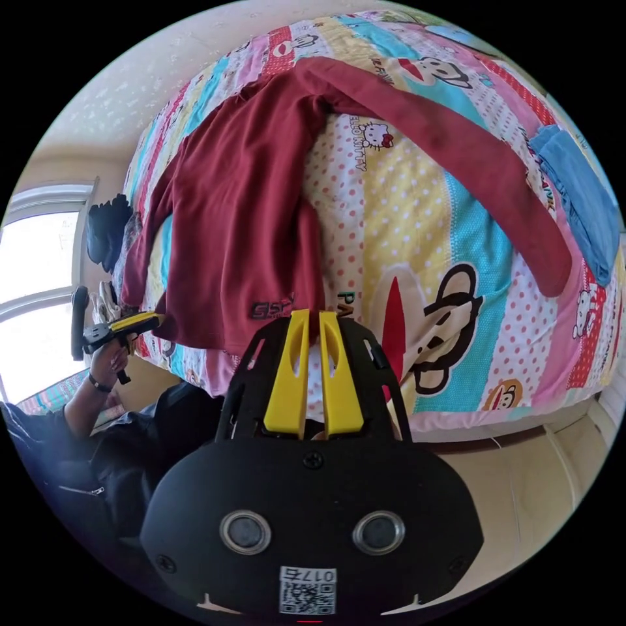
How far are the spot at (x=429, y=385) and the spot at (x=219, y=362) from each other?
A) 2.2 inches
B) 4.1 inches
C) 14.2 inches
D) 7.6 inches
C
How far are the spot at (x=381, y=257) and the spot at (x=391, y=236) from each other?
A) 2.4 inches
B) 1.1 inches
B
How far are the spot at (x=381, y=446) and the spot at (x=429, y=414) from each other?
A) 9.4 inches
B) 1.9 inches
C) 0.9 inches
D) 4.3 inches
A
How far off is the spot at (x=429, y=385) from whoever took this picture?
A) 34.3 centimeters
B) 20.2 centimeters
B
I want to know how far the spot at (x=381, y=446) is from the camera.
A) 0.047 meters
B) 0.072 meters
A
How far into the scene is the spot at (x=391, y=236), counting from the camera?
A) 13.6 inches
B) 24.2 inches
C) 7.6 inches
C
